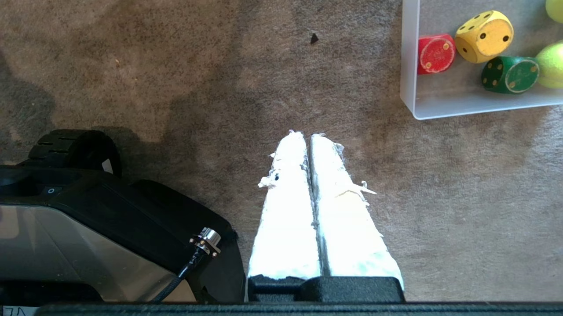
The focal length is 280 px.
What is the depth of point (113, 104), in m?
0.46
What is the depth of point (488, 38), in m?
0.36
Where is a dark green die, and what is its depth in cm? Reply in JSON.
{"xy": [509, 74], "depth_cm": 37.7}
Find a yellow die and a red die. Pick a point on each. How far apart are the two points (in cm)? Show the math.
Yellow die: pixel (483, 35), depth ≈ 36.3 cm
Red die: pixel (436, 53), depth ≈ 36.9 cm
Offset in the image plane ≈ 6.2 cm
Depth offset = 36.9 - 36.3 = 0.6 cm
Distance = √(offset in the image plane² + depth offset²) = √(6.2² + 0.6²) = 6.2 cm
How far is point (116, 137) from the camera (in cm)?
48.5
